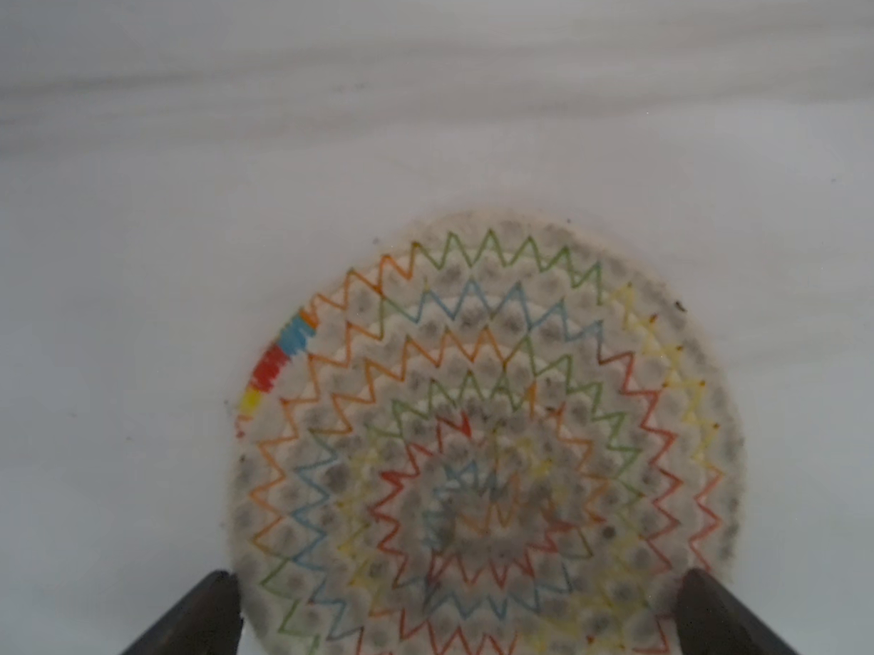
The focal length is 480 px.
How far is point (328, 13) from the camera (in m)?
0.092
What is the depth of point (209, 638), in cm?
8.5
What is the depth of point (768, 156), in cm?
9.6
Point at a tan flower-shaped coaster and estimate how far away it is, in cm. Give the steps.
Pixel: (487, 488)
Edge pixels: (236, 470), (736, 507)
Size in the image = √((736 − 236)² + (507 − 470)²) = 501 px
True size ≈ 10.1 cm
Depth = focal length × true size ÷ size in the image = 480 × 10.1 ÷ 501 = 9.7 cm
